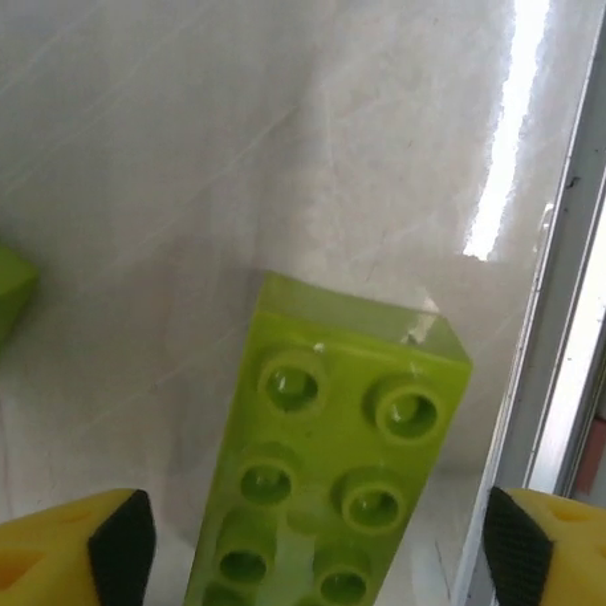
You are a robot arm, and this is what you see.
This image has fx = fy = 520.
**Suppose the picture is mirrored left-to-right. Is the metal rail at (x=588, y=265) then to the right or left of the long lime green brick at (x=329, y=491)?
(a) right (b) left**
(b)

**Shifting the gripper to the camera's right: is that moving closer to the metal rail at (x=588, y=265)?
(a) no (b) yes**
(b)

